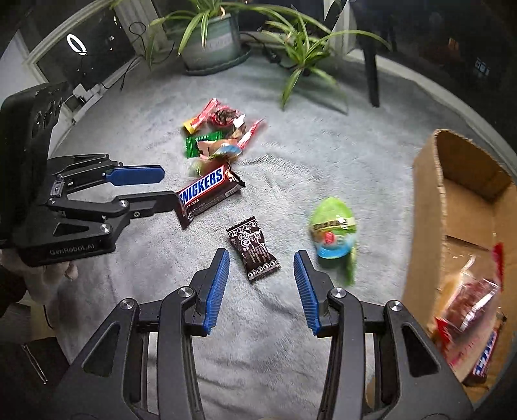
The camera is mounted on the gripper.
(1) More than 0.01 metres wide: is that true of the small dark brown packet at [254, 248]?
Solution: Yes.
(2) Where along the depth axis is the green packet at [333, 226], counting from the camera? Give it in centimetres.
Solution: 14.9 centimetres.
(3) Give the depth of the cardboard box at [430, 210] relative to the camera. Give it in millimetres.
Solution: 115 millimetres.
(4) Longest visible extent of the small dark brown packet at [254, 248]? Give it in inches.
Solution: 2.0 inches.
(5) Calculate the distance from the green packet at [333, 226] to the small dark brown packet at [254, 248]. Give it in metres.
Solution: 0.067 metres.
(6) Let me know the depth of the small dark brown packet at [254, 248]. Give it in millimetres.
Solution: 163 millimetres.
